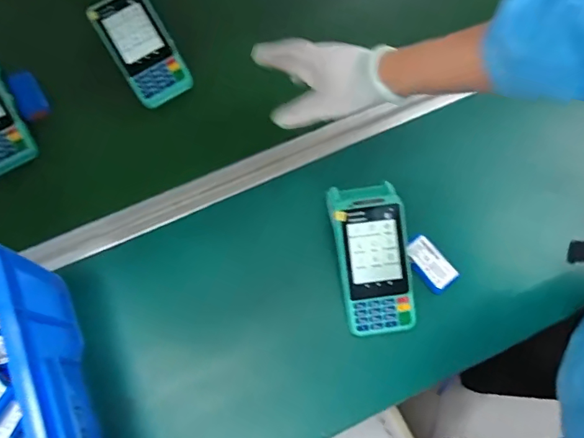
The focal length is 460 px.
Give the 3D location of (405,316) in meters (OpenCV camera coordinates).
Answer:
(0.126, 0.109, 0.510)

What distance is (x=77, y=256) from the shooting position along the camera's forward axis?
541 millimetres

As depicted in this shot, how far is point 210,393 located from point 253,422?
5.7 centimetres

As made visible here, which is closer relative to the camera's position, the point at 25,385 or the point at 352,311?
the point at 25,385

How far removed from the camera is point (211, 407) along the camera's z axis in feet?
1.633

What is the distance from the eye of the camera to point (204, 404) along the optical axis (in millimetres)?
498

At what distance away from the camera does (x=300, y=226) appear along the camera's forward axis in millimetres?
569

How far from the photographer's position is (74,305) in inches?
20.69

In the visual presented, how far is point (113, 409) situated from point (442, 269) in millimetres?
400

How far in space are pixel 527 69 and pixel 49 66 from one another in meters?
1.022

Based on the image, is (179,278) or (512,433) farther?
(512,433)

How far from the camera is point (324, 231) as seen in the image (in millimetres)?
569

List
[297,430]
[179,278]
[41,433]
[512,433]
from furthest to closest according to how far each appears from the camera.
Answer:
[512,433] → [179,278] → [297,430] → [41,433]

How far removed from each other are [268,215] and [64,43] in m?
0.784

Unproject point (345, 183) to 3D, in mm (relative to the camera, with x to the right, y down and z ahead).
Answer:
(67, -44, 572)

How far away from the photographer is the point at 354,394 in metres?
0.506

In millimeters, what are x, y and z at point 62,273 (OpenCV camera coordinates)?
(-272, 64, 535)

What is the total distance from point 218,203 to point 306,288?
0.493ft

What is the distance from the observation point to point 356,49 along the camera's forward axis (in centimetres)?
47.5

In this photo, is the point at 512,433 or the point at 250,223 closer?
the point at 250,223

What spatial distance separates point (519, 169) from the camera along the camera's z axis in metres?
0.567

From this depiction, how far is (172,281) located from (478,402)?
33.58 inches

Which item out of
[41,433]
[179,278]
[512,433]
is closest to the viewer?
[41,433]
